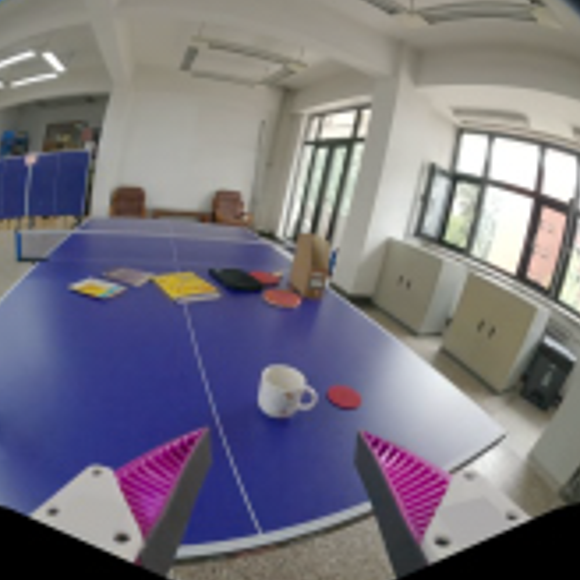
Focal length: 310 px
| measured depth of the spot at pixel (x=472, y=259) | 3.76 m. |
| range the spot at pixel (x=472, y=259) to the spot at pixel (x=235, y=100) | 5.66 m. |
| the spot at pixel (x=235, y=100) farther than the spot at pixel (x=185, y=305) by | 4.78 m. |
| the spot at pixel (x=496, y=475) observed depth | 1.37 m. |
| front-most of the spot at pixel (x=532, y=309), the spot at pixel (x=355, y=228) | The spot at pixel (x=532, y=309). |
| measured depth of the spot at pixel (x=111, y=419) | 0.48 m. |
| 3D distance between the spot at pixel (x=532, y=309) and the spot at pixel (x=355, y=228) | 2.32 m. |
